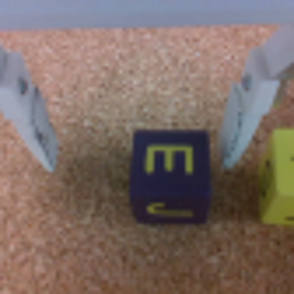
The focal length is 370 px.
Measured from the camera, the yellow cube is 16.0 cm away.
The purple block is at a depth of 15.9 cm.
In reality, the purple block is 3.3 cm wide.
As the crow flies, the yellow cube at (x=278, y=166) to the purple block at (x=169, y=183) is 4.7 cm.
